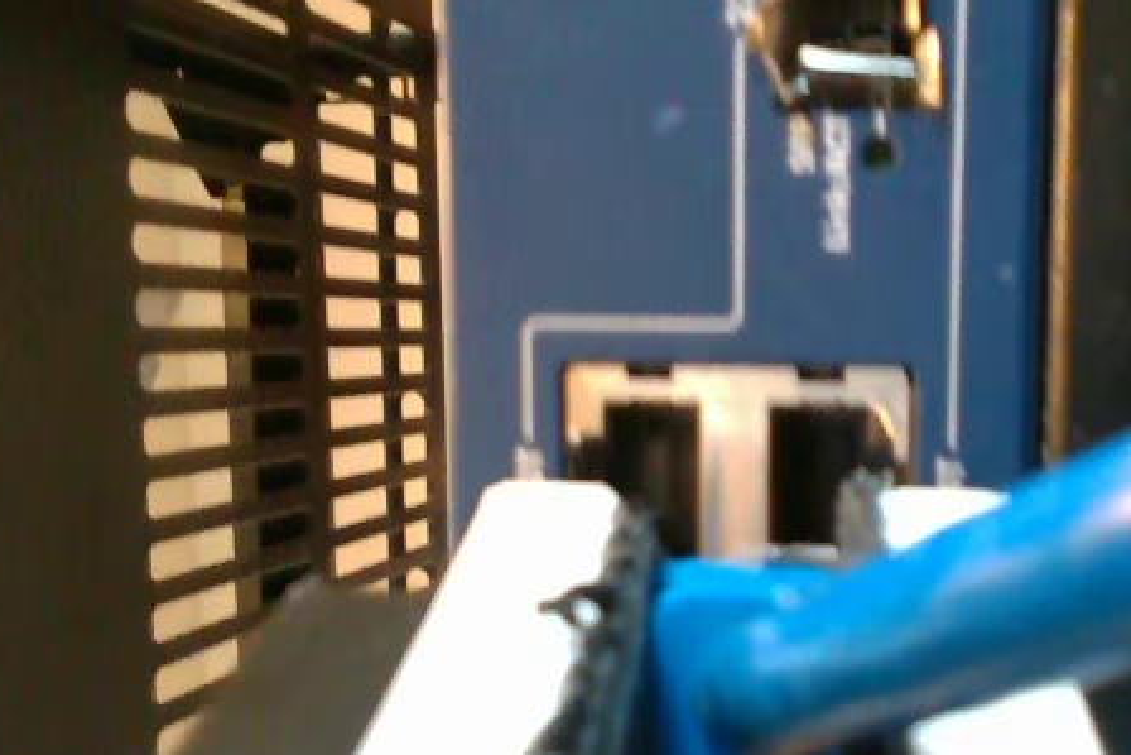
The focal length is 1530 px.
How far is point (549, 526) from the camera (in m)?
0.099
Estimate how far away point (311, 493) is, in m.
0.424
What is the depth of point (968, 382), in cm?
10.7
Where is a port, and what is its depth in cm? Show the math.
Pixel: (839, 31)
Opposite edges: (751, 23), (927, 23)
Size in the image = 927 - 751 = 176 px
True size ~ 1.2 cm
Distance = focal length * true size / size in the image = 1530 * 1.2 / 176 = 10.4 cm
